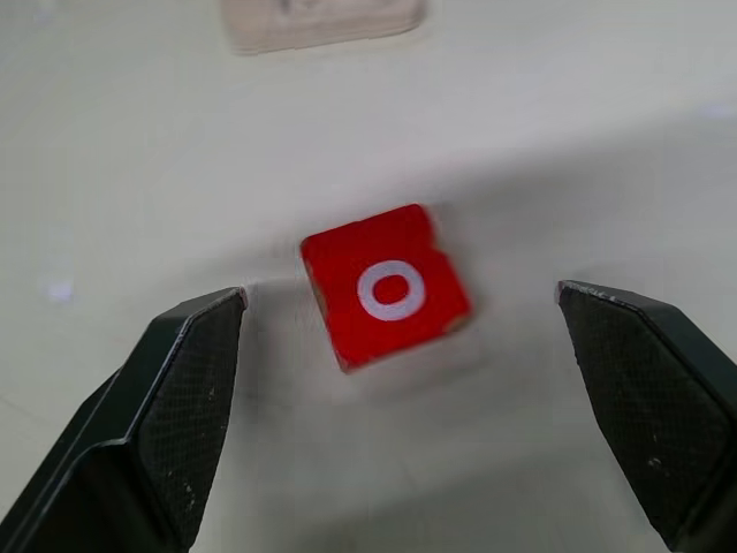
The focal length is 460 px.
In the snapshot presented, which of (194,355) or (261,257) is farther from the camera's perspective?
(261,257)

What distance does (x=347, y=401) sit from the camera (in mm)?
100

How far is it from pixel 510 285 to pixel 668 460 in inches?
1.93

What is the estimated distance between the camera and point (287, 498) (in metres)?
0.092

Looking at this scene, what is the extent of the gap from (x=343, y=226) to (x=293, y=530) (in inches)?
2.59

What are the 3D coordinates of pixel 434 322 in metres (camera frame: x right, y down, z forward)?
(0.016, 0.010, 0.100)

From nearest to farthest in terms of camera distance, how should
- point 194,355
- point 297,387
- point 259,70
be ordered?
point 194,355
point 297,387
point 259,70

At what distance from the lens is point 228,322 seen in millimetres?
88

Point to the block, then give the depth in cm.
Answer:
[385,287], 10.2 cm

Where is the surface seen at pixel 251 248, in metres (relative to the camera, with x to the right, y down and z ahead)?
(-0.027, -0.007, 0.112)

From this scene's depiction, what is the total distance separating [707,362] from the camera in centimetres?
6.2

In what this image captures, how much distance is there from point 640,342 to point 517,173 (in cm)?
6.2

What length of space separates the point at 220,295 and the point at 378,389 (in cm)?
4.0

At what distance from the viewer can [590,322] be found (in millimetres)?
87

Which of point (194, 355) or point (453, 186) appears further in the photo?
point (453, 186)

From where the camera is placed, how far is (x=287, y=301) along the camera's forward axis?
107mm

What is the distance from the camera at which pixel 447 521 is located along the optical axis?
0.091 m

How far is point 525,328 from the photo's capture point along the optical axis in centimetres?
10.3
